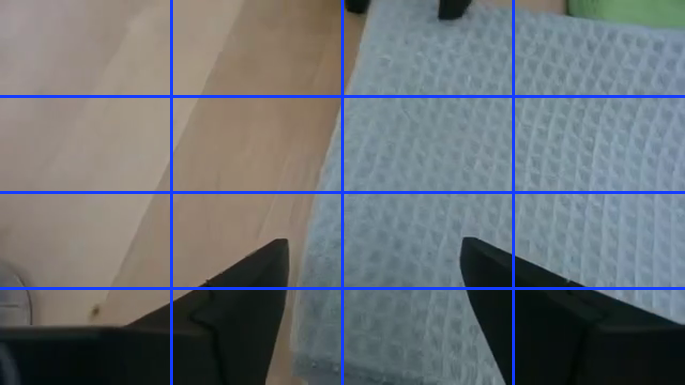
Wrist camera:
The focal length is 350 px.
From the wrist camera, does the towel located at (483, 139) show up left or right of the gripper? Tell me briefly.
My answer: right.

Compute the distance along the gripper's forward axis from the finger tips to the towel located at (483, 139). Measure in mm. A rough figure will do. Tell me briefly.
About 46 mm.

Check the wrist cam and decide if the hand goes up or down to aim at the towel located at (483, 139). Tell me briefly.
It has to go up to point at the towel located at (483, 139).

